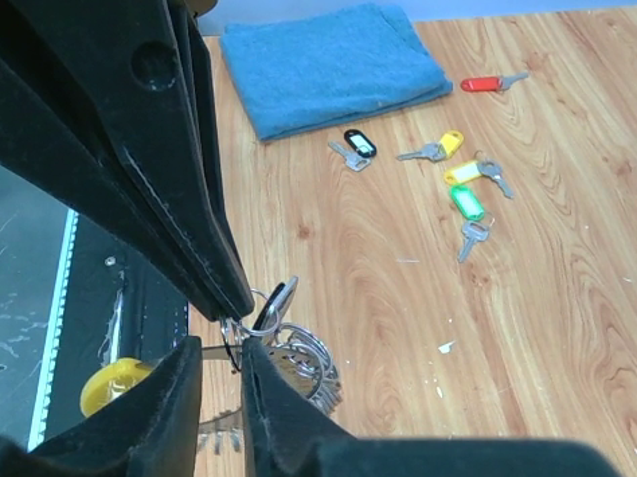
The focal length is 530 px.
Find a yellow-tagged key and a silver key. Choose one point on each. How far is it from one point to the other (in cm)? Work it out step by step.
Yellow-tagged key: pixel (466, 171), depth ~ 55.7 cm
Silver key: pixel (356, 163), depth ~ 57.5 cm
Difference across the image ~ 11.5 cm
Depth difference = 57.5 - 55.7 = 1.8 cm
Distance = sqrt(difference across the image**2 + depth difference**2) = sqrt(11.5**2 + 1.8**2) = 11.6 cm
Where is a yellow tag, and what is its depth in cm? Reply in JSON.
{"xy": [452, 140], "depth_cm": 58.2}
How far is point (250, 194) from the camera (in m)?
0.561
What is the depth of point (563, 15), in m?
0.699
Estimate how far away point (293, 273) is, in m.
0.505
